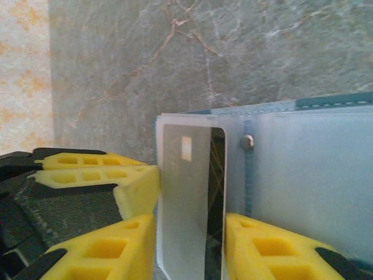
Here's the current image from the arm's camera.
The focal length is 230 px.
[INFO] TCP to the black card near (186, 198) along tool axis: 18 mm
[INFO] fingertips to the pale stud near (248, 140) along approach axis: 11 mm
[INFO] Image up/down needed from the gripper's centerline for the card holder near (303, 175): up
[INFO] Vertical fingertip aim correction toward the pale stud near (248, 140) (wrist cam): up
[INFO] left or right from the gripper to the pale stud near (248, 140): right
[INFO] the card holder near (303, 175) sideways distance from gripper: 37 mm to the right
